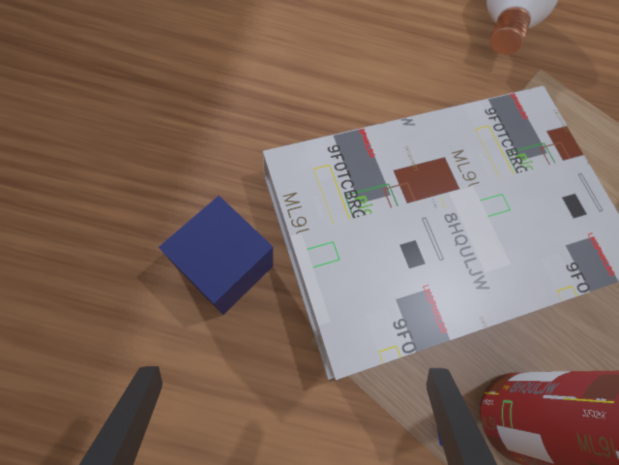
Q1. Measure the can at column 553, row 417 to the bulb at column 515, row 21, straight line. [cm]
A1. 28.8 cm.

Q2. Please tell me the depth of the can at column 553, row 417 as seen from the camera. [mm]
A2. 191 mm.

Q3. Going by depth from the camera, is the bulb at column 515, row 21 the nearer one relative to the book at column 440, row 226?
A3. No.

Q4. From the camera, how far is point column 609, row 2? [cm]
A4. 39.8 cm.

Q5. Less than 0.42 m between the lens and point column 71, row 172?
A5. Yes.

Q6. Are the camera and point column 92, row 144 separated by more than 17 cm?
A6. Yes.

